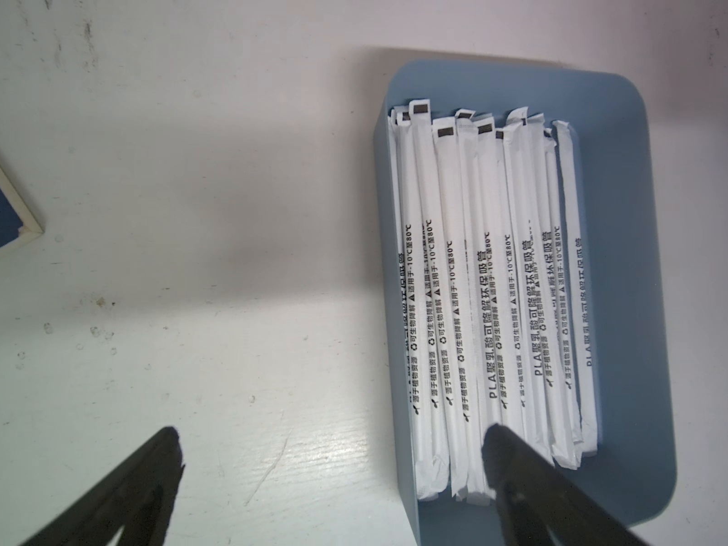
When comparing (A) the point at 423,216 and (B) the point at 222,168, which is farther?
(A) the point at 423,216

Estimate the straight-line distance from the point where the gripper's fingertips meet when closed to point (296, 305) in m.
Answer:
0.104

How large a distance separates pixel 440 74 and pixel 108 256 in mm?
214

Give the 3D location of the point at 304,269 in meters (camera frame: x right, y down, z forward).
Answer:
(-0.039, -0.002, 0.191)

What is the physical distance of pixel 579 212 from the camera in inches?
9.92

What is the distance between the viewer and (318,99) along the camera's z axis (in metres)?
0.195

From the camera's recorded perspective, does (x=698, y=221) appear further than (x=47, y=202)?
Yes

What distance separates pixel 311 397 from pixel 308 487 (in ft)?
0.170

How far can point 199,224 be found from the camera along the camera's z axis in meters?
0.173

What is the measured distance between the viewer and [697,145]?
0.295 m

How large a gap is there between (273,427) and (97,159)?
0.577 feet

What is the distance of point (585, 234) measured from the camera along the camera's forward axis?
253 millimetres

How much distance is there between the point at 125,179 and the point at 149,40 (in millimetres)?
79

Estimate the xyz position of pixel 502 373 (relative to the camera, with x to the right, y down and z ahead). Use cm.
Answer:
(9.5, 6.5, 22.2)

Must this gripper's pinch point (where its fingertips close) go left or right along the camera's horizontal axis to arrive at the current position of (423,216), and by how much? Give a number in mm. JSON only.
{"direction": "right", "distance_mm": 46}

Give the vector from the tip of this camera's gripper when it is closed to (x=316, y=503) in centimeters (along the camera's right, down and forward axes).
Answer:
(-2.3, 8.6, 9.5)

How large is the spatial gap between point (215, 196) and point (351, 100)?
4.17 inches

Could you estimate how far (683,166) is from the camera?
11.38 inches

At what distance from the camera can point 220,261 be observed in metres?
0.176

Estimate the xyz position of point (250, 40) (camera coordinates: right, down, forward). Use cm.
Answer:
(-7.2, -13.6, 18.4)

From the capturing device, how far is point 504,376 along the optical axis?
222 mm

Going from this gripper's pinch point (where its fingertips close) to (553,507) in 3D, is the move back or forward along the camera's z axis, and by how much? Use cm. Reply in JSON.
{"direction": "back", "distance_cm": 2.1}

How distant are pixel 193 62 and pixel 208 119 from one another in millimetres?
33

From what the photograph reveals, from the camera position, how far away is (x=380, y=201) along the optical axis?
19.8 centimetres

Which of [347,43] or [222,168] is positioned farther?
[347,43]
